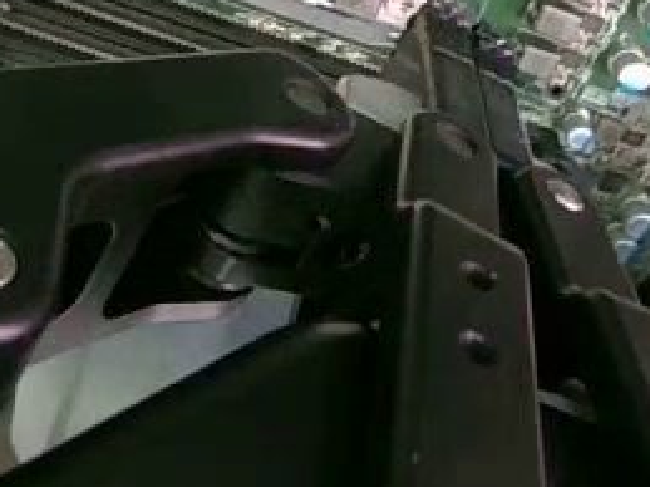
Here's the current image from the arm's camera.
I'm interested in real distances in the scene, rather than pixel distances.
**Question:** How distant is the spot at (483, 483) from the spot at (478, 41)? Answer in a sentence.
**Answer:** The segment joining the spot at (478, 41) and the spot at (483, 483) has a length of 9.8 centimetres.

**Question:** is the spot at (570, 274) closer than 26 centimetres to the camera
(yes/no)
**Answer:** yes

**Question:** What's the camera-distance offset of the spot at (478, 41) beyond the spot at (460, 360)? Answer in a sentence.
**Answer:** In this image, the spot at (478, 41) is behind the spot at (460, 360) by roughly 7.4 centimetres.

**Question:** Tell me the distance between the camera and the spot at (362, 227). Answer in a sentence.
**Answer:** From the lens, the spot at (362, 227) is about 11.0 centimetres away.

**Question:** Could you tell me how far apart the spot at (362, 227) and the spot at (570, 274) really are? Answer in a sentence.
**Answer:** From the spot at (362, 227) to the spot at (570, 274) it is 2.3 centimetres.

